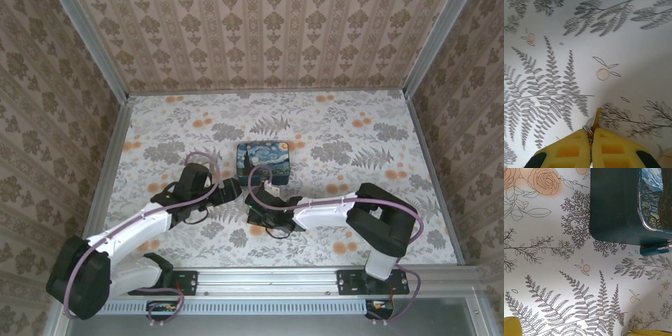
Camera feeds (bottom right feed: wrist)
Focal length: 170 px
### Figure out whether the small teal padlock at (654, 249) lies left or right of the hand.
I'm going with right.

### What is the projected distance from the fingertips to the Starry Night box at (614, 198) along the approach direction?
Around 0.078 m forward.

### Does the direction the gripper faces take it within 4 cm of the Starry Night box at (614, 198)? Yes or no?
no

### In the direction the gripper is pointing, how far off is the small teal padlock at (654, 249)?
The small teal padlock at (654, 249): 0.113 m.

